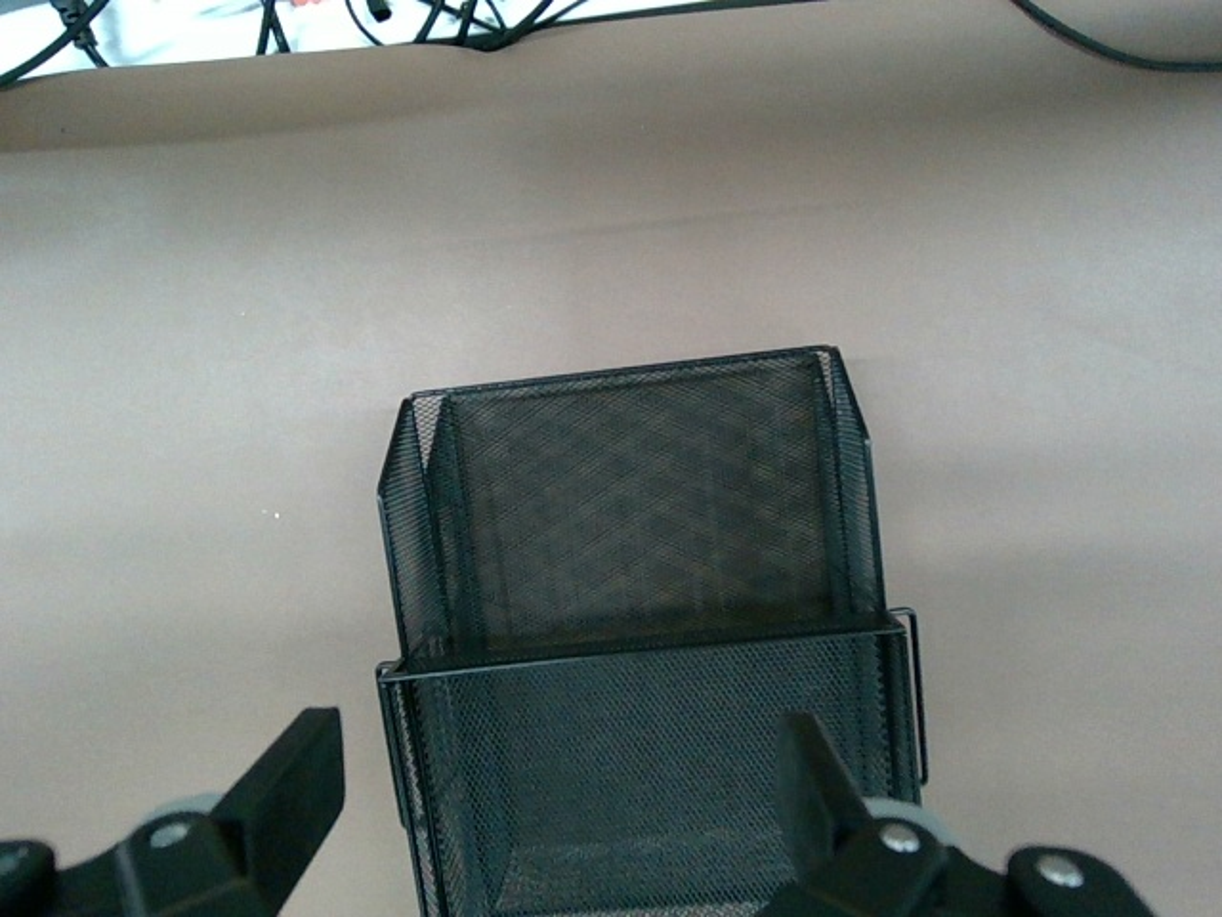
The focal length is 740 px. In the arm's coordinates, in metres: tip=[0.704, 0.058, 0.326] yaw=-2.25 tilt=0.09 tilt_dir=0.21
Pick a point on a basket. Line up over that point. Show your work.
Basket: pixel (634, 553)
Spot straight below the gripper: (631, 524)
Offset right in the picture ≈ 0.002 m
Offset up in the picture ≈ -0.019 m
Picture right, in the arm's axes = (cos(yaw), sin(yaw)) = (cos(-2.25), sin(-2.25)) = (-0.628, -0.778)
Picture up, in the arm's axes = (-sin(yaw), cos(yaw)) = (0.778, -0.628)
Move = offset right * picture right + offset up * picture up = 0.002 * (-0.628, -0.778) + (-0.019) * (0.778, -0.628) = (-0.016, 0.010) m
Goal = tip + move = (0.704, 0.058) + (-0.016, 0.010) = (0.688, 0.068) m
Distance to move = sqrt((-0.016)^2 + 0.010^2) = 0.019 m
Lined up already (within 0.02 m)? 0.019 < 0.02, so yes
